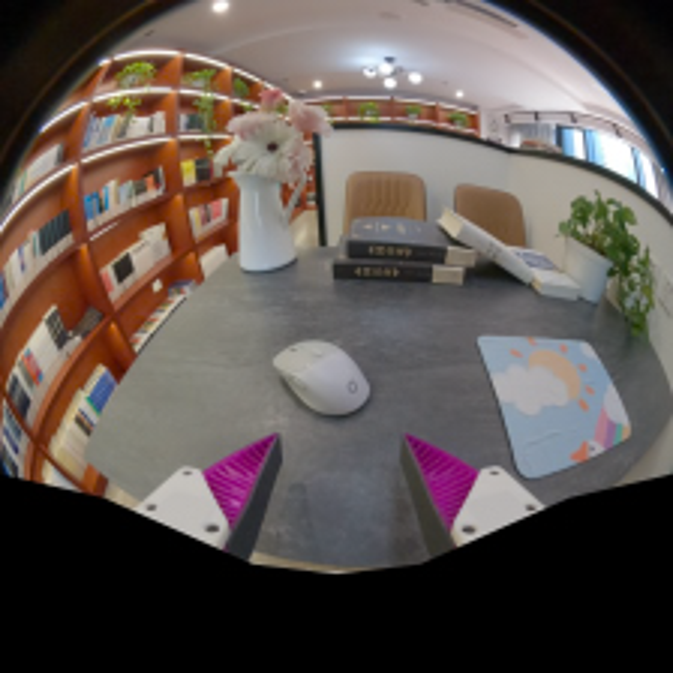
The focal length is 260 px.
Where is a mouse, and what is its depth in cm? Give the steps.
Pixel: (319, 374)
Edge pixels: (300, 399), (345, 354)
Span in the image = √((345 − 300)² + (399 − 354)²) = 64 px
True span ≈ 6.0 cm
Depth = focal length × true span ÷ span in the image = 260 × 6.0 ÷ 64 = 24.4 cm
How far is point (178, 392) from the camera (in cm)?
26.4
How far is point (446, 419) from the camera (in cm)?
22.8
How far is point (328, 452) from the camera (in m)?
0.211
